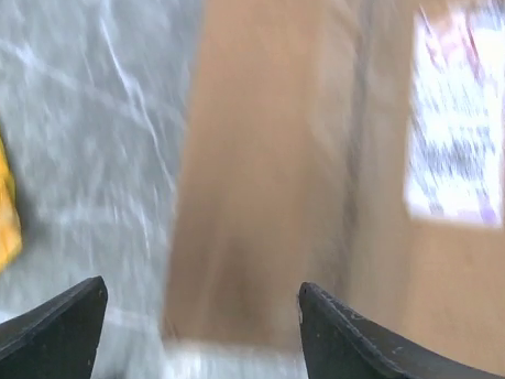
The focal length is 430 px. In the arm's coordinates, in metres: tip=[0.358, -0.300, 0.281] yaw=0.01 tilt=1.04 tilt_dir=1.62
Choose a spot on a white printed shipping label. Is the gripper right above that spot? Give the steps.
White printed shipping label: pixel (454, 181)
Going straight down, the gripper lands at: (217, 297)
Offset right in the picture ≈ 0.127 m
Offset up in the picture ≈ 0.064 m
Picture right, in the arm's axes = (cos(yaw), sin(yaw)) = (cos(0.01), sin(0.01)) = (1.000, 0.010)
Picture up, in the arm's axes = (-sin(yaw), cos(yaw)) = (-0.010, 1.000)
Move = offset right × picture right + offset up × picture up = 0.127 × (1.000, 0.010) + 0.064 × (-0.010, 1.000) = (0.126, 0.065) m
Goal = tip + move = (0.358, -0.300) + (0.126, 0.065) = (0.484, -0.235) m
Length of the move = √(0.126² + 0.065²) = 0.142 m
Lined up (within 0.02 m)? 0.142 ≥ 0.02, so no
